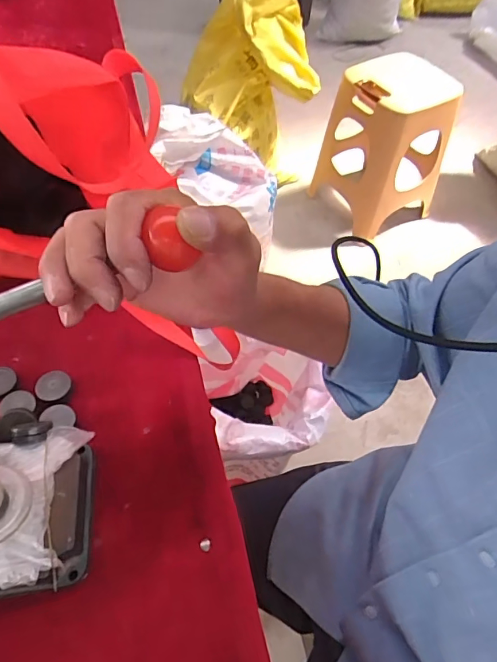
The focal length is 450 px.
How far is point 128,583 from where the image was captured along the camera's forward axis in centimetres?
35.6

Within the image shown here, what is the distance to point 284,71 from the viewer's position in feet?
4.49

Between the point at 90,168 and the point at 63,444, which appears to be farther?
the point at 90,168

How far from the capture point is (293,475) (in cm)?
66.8

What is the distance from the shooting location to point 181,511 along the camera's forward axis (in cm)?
39.3

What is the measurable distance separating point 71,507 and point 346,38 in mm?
2775

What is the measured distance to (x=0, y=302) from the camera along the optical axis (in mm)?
259

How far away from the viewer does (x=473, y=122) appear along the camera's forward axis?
1.96 metres

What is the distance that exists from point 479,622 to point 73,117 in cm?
50.8

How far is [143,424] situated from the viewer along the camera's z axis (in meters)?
0.44

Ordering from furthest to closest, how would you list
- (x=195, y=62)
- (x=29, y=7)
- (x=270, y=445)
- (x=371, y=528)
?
1. (x=195, y=62)
2. (x=29, y=7)
3. (x=270, y=445)
4. (x=371, y=528)

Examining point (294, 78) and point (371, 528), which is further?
point (294, 78)

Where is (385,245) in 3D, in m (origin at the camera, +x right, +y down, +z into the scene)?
(0.482, -0.302, 1.573)

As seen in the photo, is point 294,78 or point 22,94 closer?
point 22,94

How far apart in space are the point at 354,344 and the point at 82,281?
244 millimetres

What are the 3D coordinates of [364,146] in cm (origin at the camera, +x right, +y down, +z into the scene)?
(44.6, -70.7, 171.5)

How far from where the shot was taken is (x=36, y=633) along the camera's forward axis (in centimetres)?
33.6

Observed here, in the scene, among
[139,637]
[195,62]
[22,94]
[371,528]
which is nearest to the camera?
[139,637]

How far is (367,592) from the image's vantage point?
41.8cm

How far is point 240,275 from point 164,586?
0.26m

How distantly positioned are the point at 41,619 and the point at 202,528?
0.446 feet

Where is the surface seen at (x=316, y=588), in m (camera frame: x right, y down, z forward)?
(0.076, 0.286, 0.498)

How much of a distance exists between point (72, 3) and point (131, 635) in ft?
4.10
